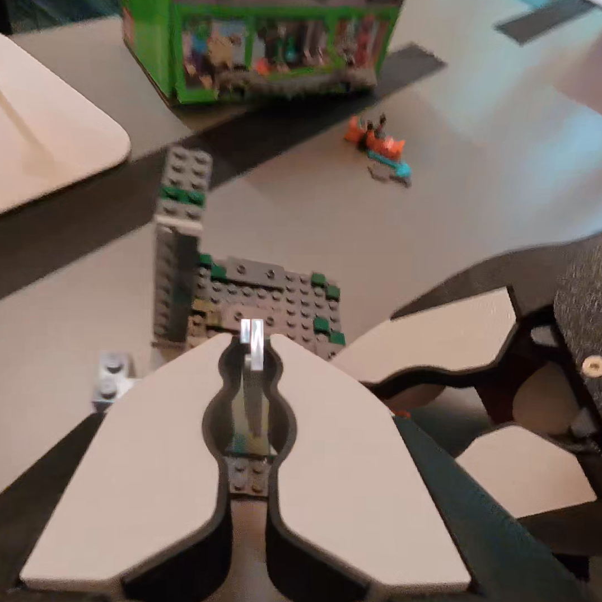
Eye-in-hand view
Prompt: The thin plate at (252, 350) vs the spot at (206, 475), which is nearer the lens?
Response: the spot at (206, 475)

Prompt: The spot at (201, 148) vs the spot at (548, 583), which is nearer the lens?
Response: the spot at (548, 583)

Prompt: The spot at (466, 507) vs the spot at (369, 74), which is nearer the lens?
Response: the spot at (466, 507)

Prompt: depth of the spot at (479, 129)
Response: I'd estimate 45.3 cm.

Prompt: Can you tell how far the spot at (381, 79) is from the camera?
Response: Its depth is about 45.9 cm.

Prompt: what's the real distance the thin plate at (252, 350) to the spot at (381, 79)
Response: The distance is about 40.2 cm.

